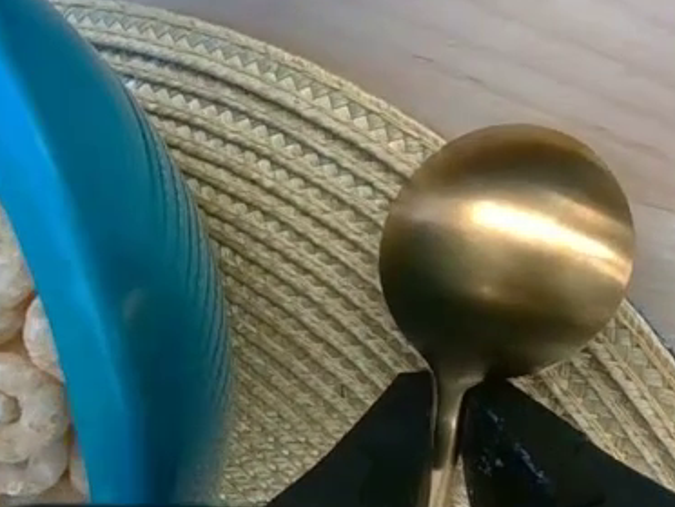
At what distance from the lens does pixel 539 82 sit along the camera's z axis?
94 millimetres

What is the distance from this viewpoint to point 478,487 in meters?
0.088

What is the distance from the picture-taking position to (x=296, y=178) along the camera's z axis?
0.107 metres

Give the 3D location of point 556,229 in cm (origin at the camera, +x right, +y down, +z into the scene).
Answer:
(3.3, -0.4, 8.6)

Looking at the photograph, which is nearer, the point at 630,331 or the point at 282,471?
the point at 630,331

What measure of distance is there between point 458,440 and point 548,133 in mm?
52

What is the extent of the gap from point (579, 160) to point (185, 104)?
70 mm

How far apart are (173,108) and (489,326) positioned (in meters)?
0.069

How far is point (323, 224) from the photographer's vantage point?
0.106 meters

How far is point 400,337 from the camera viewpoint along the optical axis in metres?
0.104

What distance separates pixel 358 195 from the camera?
104mm

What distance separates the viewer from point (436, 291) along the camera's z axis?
9.2cm

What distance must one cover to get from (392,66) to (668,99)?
1.77 inches

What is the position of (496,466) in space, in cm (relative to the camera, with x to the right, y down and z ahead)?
(2.2, 2.9, 7.7)

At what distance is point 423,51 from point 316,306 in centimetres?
4.8

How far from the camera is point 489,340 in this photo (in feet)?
0.299

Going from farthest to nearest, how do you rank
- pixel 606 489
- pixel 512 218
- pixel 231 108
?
pixel 231 108 → pixel 512 218 → pixel 606 489

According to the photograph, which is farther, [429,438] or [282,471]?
[282,471]

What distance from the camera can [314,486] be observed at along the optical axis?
61 millimetres

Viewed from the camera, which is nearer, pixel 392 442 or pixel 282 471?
pixel 392 442

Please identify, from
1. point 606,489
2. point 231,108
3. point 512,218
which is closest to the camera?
point 606,489

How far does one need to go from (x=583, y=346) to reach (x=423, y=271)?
0.028 m

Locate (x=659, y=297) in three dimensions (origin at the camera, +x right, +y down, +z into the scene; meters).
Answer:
(0.052, 0.007, 0.090)
